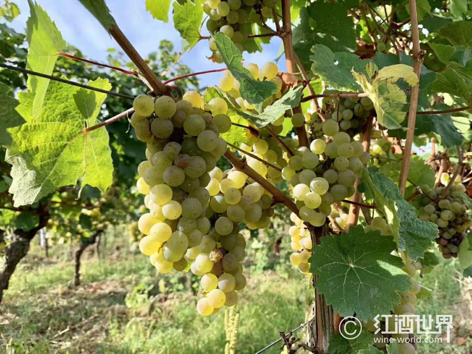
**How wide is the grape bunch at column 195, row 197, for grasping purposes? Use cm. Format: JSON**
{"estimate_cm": 8.2}

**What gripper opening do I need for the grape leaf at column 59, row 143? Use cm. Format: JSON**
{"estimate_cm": 11.9}

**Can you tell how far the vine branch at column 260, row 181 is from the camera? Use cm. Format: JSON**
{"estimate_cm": 35.3}

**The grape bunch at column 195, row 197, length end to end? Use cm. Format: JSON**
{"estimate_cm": 14.4}

